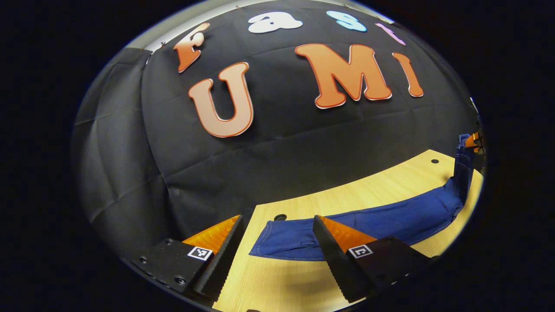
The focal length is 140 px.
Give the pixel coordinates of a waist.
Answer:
[464,154]

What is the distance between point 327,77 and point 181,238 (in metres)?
1.077

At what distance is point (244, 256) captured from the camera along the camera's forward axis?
1.141 feet

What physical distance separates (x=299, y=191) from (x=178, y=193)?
63.3 cm

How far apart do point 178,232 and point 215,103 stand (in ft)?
2.465

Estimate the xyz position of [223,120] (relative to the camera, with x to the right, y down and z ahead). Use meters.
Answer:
(-0.211, -0.176, 0.501)

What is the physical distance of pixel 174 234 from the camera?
462 mm

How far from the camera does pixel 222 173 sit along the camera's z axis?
612 mm

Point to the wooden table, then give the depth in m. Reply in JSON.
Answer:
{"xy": [347, 195], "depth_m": 0.527}

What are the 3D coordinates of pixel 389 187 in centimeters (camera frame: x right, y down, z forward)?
(47.7, 13.8, 43.6)

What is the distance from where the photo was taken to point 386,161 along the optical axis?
52.3cm

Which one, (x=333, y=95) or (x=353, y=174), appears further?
(x=353, y=174)

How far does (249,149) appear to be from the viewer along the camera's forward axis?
55.0 cm

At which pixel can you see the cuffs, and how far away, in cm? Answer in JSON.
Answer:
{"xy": [263, 240], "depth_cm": 41.2}

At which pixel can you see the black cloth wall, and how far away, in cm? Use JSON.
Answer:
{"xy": [282, 151], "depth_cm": 54.4}

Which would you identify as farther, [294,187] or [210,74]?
[294,187]

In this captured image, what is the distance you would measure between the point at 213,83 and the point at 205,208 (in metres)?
0.682

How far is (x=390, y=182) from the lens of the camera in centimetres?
46.2

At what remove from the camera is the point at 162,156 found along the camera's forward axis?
559 millimetres

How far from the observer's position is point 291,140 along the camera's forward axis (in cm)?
52.0

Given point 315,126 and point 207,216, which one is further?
point 207,216
